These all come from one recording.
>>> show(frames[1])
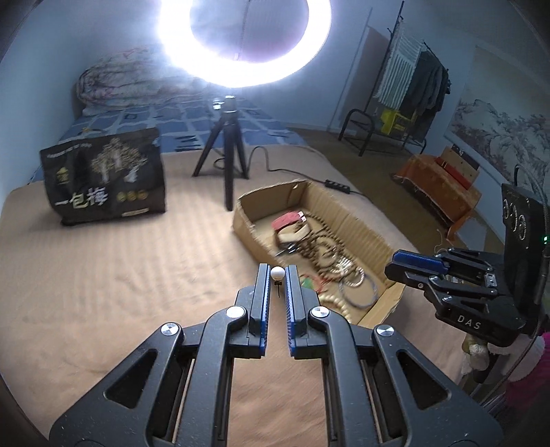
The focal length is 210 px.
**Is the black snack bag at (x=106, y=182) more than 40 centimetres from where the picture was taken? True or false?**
false

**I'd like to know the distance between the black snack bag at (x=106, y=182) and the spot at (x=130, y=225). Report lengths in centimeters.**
approximately 8.5 centimetres

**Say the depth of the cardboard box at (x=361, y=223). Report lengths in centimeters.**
approximately 34.5 centimetres

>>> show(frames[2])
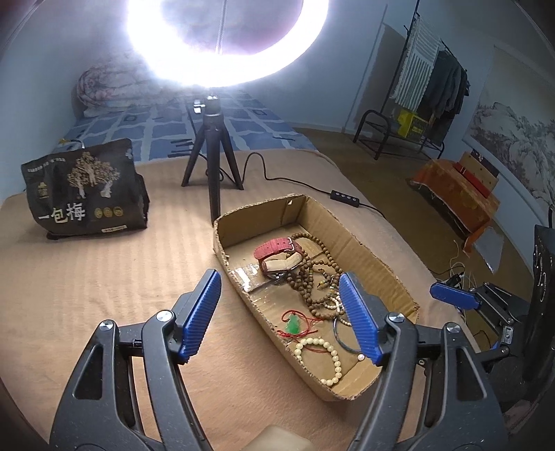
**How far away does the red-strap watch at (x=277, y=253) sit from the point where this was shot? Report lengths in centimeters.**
approximately 24.9 centimetres

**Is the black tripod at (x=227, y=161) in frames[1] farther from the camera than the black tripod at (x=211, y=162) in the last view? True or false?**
true

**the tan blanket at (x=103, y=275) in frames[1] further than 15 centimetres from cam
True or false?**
true

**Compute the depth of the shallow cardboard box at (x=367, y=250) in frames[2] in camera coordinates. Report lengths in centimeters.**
approximately 28.4 centimetres

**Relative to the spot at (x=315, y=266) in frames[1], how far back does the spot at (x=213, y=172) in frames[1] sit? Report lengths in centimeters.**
approximately 14.5 centimetres

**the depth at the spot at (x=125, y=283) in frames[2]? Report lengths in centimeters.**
approximately 22.5 centimetres

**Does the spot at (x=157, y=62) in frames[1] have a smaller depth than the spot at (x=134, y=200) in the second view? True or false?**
false

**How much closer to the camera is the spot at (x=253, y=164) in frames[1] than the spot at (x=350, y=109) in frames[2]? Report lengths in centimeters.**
132.3 centimetres

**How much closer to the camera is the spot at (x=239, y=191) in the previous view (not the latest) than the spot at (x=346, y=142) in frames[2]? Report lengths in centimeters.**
139.7 centimetres

